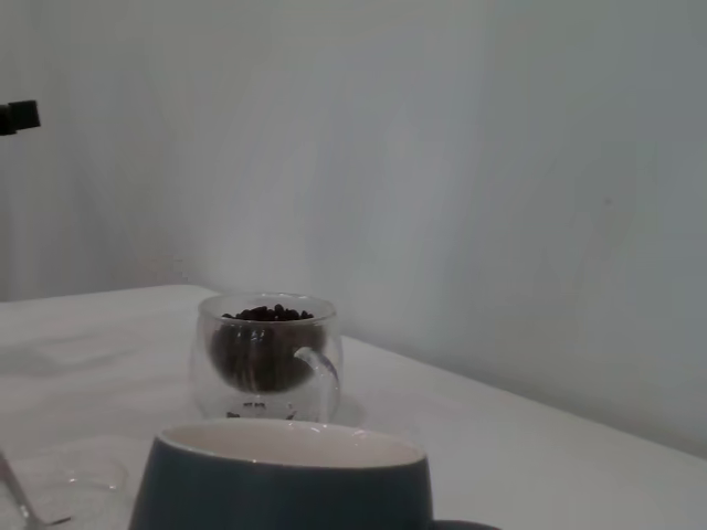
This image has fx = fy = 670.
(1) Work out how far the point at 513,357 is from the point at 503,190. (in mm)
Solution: 140
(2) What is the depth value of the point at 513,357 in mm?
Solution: 563
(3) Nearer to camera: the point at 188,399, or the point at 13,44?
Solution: point at 188,399
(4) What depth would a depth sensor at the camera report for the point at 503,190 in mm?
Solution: 542
